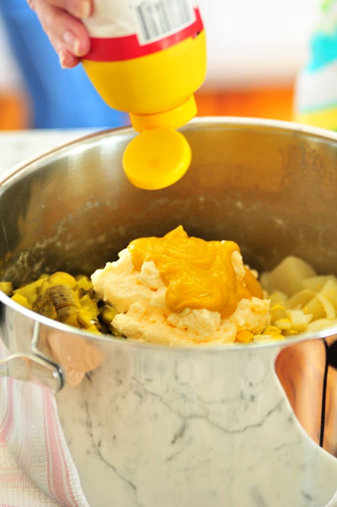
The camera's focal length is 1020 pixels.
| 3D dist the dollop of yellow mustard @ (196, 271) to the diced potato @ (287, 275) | 4.7 inches |
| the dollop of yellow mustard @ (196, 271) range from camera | 23.2 inches |
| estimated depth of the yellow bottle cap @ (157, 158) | 22.7 inches |
